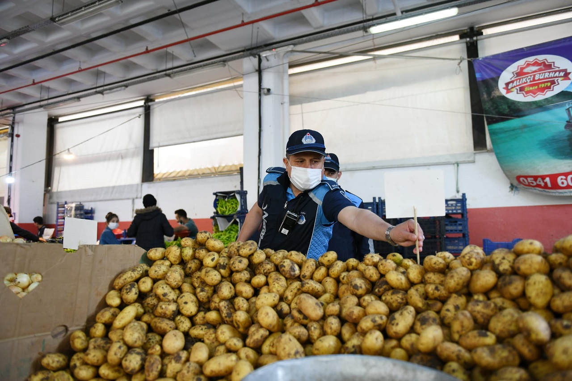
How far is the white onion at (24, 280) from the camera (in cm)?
179.4
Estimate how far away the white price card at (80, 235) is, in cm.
212.1
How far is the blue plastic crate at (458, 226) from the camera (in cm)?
605.5
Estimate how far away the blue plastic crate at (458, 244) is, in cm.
603.1
